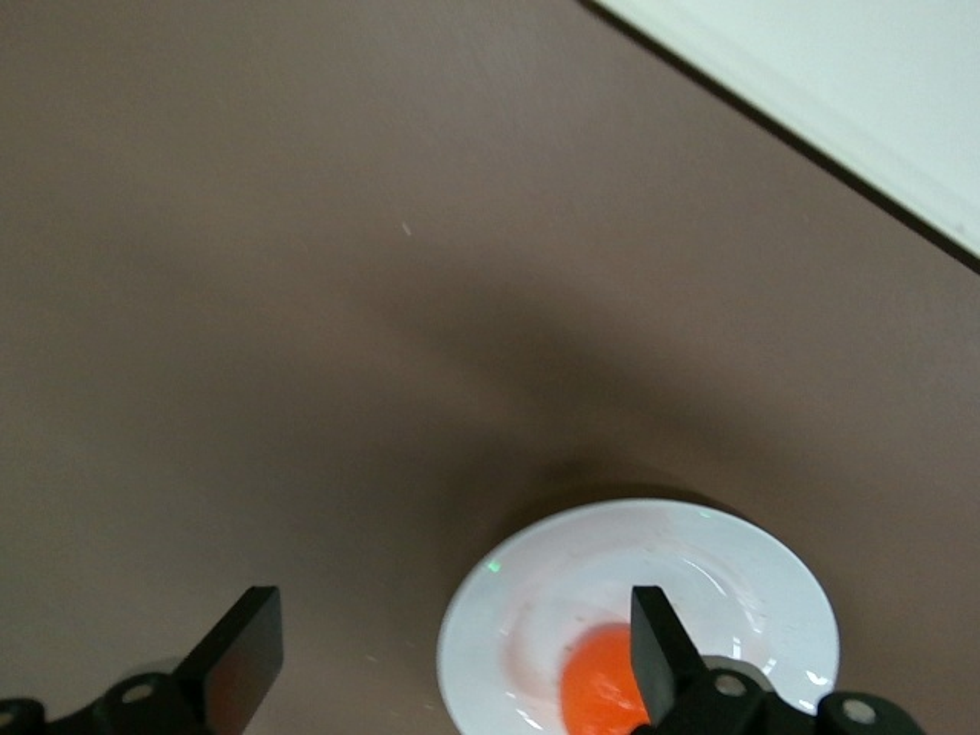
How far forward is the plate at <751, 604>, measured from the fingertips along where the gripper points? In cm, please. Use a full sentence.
The forward distance from the fingertips along the approach axis to the plate at <751, 604> is 15.7 cm.
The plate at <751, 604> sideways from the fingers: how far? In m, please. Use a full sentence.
Centering the tool tip on the plate at <751, 604> calls for a sideways translation of 0.153 m right.
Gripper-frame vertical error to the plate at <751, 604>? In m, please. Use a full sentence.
The gripper's vertical error to the plate at <751, 604>, expressed in its own frame, is 0.080 m down.
